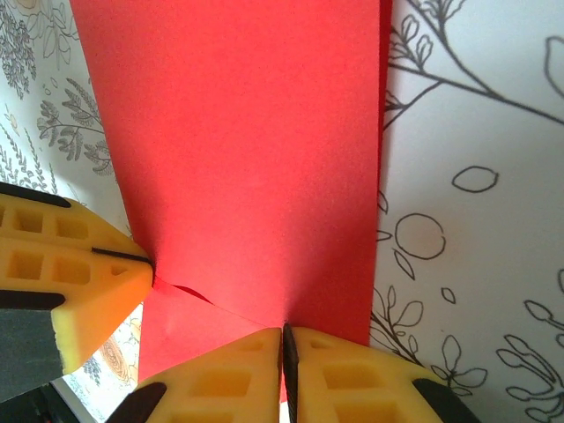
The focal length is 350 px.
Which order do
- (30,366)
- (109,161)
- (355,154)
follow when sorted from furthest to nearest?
1. (109,161)
2. (30,366)
3. (355,154)

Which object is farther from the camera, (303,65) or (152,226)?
(152,226)

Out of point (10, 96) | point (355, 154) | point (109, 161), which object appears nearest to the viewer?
point (355, 154)

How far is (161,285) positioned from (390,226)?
9.6 centimetres

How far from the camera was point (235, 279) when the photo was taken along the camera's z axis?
0.100m

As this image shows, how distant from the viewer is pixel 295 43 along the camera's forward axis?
0.214 feet

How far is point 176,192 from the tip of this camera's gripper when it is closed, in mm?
55

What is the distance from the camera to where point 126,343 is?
0.178 metres

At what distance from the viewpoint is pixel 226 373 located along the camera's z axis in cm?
7.0

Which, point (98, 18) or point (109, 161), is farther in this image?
point (109, 161)

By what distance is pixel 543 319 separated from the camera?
0.053 meters

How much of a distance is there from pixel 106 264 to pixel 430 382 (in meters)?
0.101

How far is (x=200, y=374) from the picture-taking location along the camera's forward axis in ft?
0.222

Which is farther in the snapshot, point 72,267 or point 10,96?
point 10,96

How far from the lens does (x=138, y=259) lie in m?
0.125

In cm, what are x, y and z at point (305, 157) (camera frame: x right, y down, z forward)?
(0.4, -1.1, 7.2)

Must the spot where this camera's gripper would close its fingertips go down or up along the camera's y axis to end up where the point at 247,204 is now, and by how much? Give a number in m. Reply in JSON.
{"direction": "up", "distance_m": 0.037}

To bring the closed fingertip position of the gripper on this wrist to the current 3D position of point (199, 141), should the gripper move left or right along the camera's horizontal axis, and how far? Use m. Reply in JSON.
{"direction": "left", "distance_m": 0.024}

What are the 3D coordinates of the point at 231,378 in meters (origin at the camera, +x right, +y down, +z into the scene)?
(-0.011, 0.035, 0.071)

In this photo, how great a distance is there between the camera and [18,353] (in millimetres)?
97

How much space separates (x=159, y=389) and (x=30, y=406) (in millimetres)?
431

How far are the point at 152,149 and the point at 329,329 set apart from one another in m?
0.074

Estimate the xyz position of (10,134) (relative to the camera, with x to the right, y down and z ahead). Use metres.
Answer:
(-0.160, -0.045, 0.198)

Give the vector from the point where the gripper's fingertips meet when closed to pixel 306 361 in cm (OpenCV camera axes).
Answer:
(0.3, -0.5, -2.3)

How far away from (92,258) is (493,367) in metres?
0.114

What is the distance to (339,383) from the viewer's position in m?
0.072

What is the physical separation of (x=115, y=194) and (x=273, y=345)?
0.093 metres
